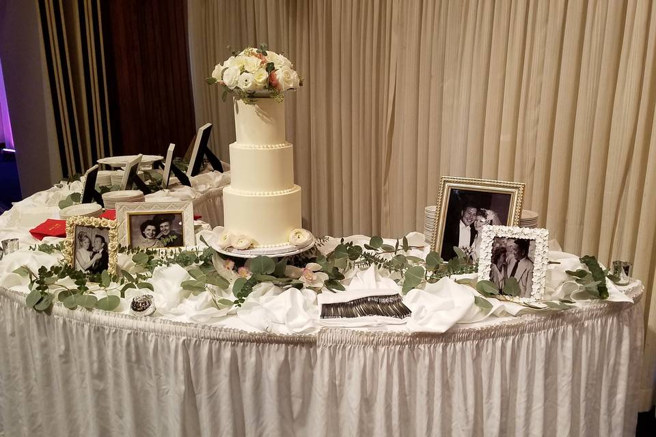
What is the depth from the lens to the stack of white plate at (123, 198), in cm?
245.9
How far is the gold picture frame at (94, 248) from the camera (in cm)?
180.0
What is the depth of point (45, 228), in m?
2.293
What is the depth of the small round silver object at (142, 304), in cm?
159.3
